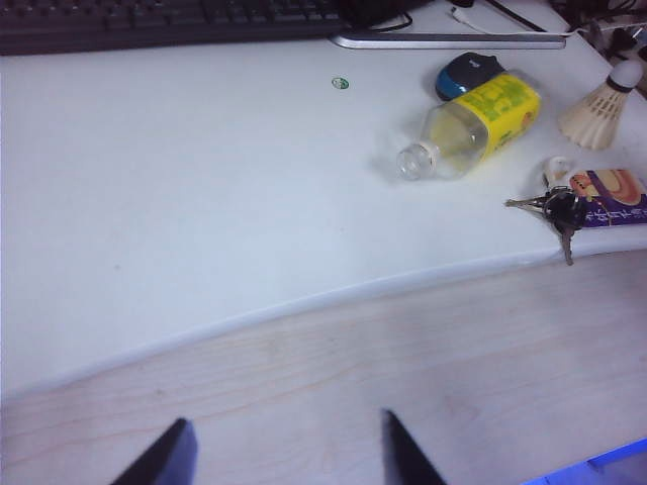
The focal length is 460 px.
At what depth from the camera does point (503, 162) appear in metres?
0.453

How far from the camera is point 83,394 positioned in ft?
1.045

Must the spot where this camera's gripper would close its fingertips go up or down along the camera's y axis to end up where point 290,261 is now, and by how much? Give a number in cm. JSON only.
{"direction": "up", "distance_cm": 2.5}

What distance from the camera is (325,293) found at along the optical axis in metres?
0.336

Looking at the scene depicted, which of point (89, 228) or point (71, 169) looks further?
point (71, 169)

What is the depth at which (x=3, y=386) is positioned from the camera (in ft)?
0.862

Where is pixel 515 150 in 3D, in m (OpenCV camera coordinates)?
(0.186, -0.095, 0.468)

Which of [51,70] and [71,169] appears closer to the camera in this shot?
[71,169]

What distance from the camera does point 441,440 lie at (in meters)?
0.343

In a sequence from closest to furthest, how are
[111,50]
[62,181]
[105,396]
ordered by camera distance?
[105,396] < [62,181] < [111,50]

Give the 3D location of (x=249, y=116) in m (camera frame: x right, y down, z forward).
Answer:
(-0.078, -0.120, 0.433)

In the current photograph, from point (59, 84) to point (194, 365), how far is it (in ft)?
0.933

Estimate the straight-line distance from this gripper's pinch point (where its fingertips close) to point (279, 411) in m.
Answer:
0.256

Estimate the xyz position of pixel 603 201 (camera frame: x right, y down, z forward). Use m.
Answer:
(0.254, -0.040, 0.434)

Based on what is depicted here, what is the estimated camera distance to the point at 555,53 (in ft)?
1.953

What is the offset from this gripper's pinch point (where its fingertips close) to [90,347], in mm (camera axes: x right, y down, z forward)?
(-140, 26, 190)

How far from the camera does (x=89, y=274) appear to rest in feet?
1.028

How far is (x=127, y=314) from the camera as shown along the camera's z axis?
301 mm

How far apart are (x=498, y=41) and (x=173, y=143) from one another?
0.425 meters

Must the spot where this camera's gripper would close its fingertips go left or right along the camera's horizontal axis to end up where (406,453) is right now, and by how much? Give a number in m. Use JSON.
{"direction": "right", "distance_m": 0.022}

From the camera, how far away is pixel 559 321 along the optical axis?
42.3cm

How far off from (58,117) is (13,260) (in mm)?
145

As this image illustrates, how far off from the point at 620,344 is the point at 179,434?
444 mm

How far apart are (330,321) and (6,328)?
0.732 feet

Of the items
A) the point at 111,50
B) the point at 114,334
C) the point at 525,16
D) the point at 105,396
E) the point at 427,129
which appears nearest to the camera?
the point at 114,334

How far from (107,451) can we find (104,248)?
136 millimetres

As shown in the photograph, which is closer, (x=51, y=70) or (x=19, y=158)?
(x=19, y=158)
